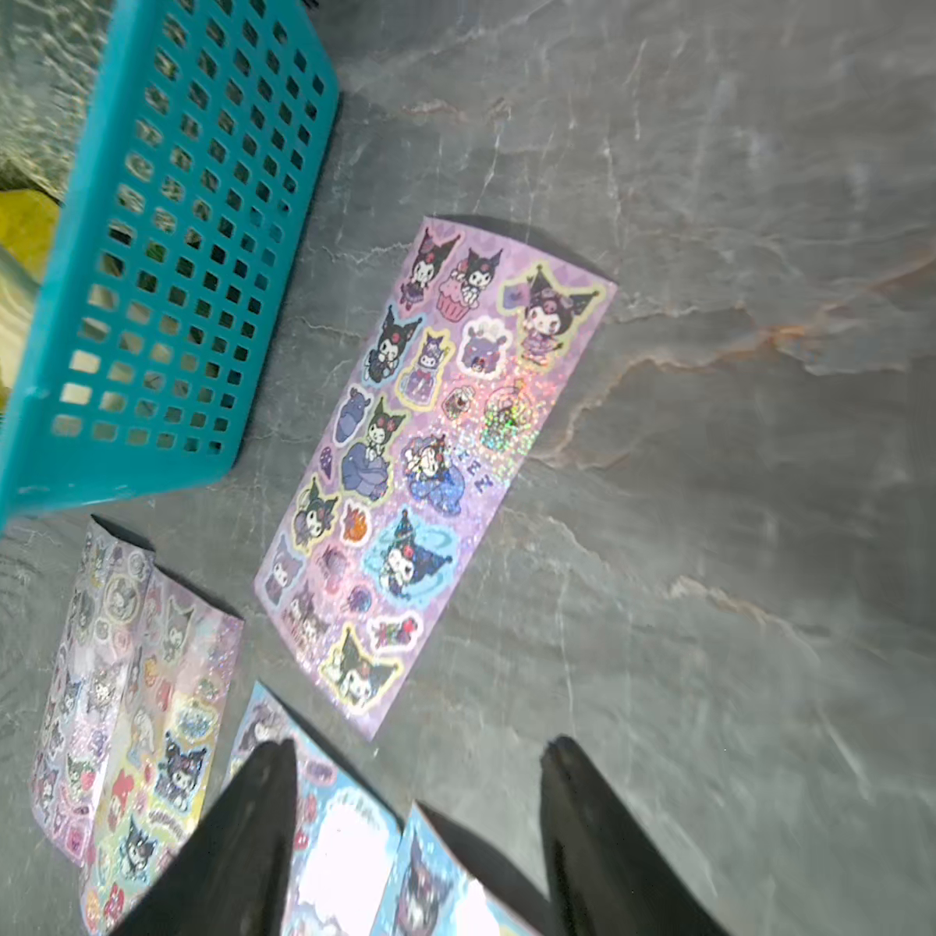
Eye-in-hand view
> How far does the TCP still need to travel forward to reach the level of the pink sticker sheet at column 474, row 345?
About 0.124 metres
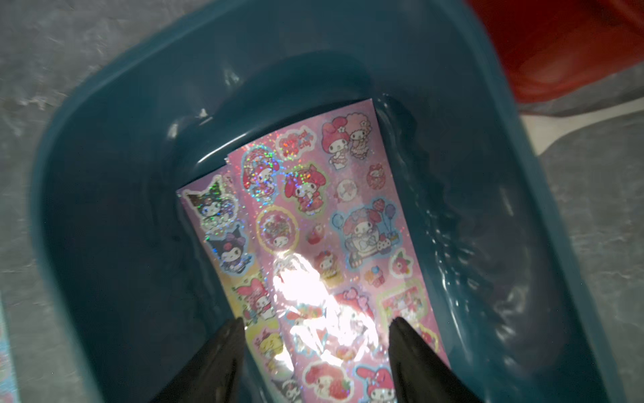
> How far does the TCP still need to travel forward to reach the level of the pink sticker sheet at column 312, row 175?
About 0.055 metres
